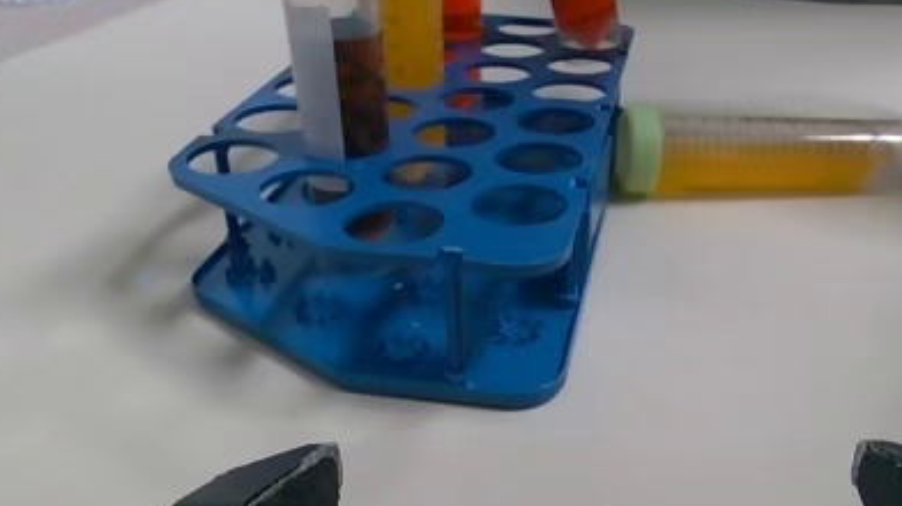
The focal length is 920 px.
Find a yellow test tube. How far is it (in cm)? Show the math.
Pixel: (673, 152)
Endpoints: (763, 118), (763, 194)
Span in pixels = 194 - 118 = 76 px
Actual span ≈ 3.2 cm
Depth = focal length × actual span / span in pixels = 920 × 3.2 / 76 = 38.7 cm
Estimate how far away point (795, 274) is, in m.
0.332
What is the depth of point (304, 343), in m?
0.280
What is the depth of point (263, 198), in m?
0.268
